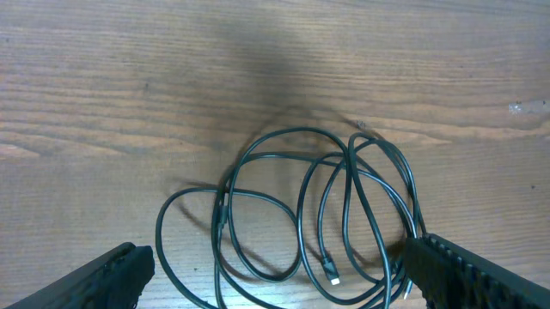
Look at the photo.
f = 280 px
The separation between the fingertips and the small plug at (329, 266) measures 0.206 meters.
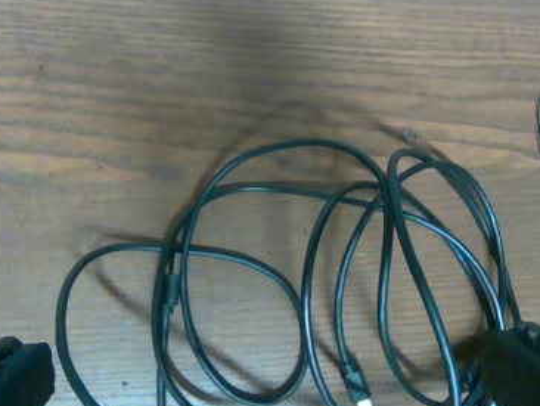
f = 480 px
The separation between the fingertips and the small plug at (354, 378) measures 0.206 meters.
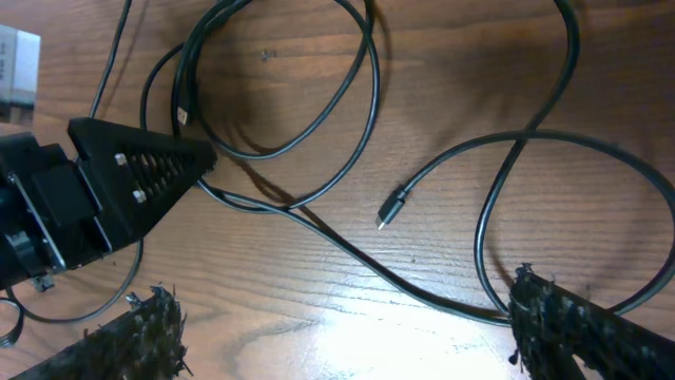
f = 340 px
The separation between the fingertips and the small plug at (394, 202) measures 0.137 meters.
